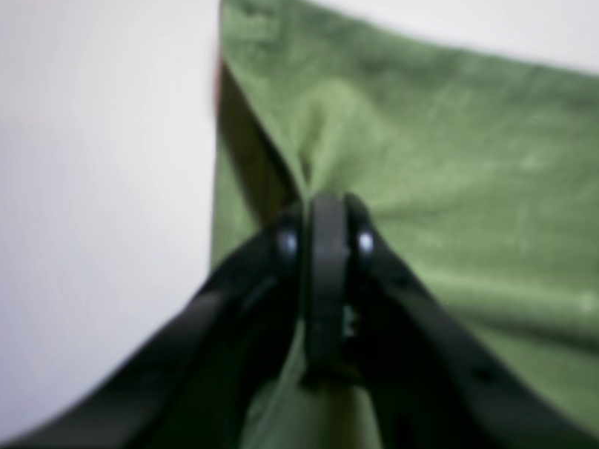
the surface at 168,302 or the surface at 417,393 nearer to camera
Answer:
surface at 417,393
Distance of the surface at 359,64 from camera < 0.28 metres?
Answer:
yes
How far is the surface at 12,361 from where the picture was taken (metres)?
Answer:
0.124
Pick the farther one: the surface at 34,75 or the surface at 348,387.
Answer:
surface at 34,75
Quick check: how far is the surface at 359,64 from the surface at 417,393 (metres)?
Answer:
0.112
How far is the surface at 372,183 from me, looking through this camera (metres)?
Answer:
0.130
